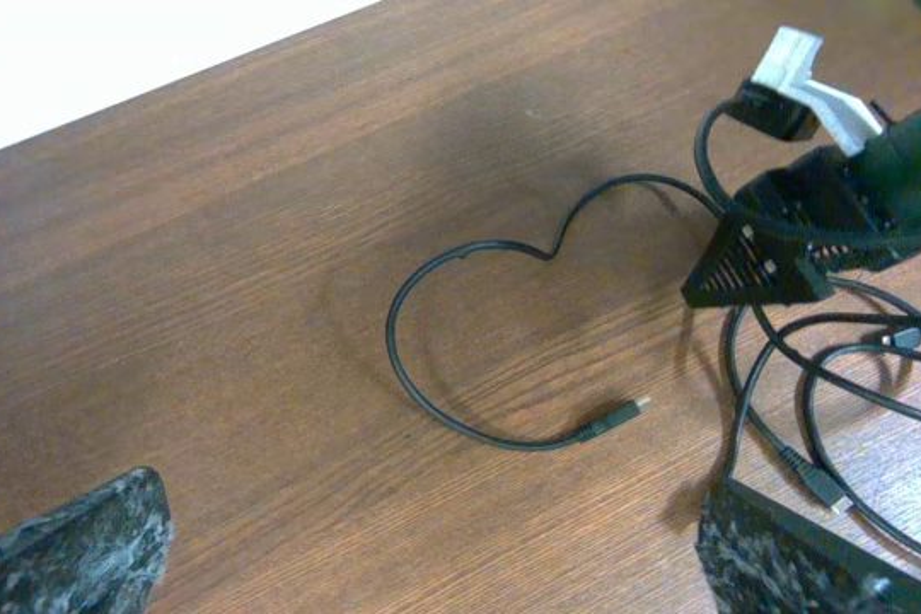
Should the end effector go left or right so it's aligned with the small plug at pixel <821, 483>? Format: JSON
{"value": "right"}
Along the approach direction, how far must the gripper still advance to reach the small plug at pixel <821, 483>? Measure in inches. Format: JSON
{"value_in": 7.2}
